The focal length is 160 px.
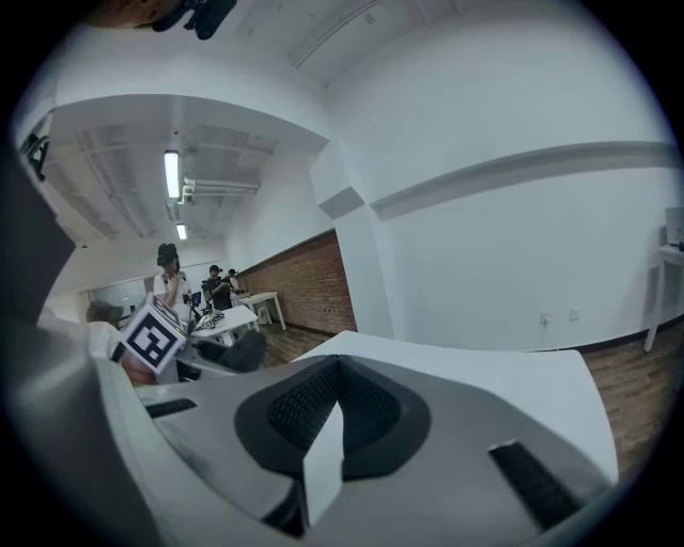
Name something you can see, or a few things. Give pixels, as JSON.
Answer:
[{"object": "table", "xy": [512, 373]}]

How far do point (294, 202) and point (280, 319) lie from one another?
1.951 meters

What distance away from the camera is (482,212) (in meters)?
0.818

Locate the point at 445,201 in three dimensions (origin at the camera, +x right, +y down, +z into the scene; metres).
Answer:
(0.708, -0.486, 0.953)

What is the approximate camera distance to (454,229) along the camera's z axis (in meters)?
0.959

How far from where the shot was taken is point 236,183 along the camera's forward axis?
6.968ft

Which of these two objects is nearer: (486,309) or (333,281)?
(486,309)

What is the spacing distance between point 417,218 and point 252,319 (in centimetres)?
150.8

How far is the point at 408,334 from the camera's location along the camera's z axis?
4.417ft

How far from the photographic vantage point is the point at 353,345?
1.816 feet

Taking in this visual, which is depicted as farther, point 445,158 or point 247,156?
point 247,156

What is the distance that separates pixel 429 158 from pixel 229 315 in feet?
6.805

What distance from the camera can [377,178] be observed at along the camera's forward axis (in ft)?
3.571

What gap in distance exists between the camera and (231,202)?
9.485ft

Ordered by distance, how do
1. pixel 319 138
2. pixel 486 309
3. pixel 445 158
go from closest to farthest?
pixel 445 158 < pixel 486 309 < pixel 319 138

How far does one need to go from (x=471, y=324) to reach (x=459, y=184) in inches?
39.61

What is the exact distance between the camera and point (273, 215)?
218.6 centimetres

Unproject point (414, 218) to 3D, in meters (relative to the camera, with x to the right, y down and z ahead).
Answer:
(0.537, -0.400, 1.121)
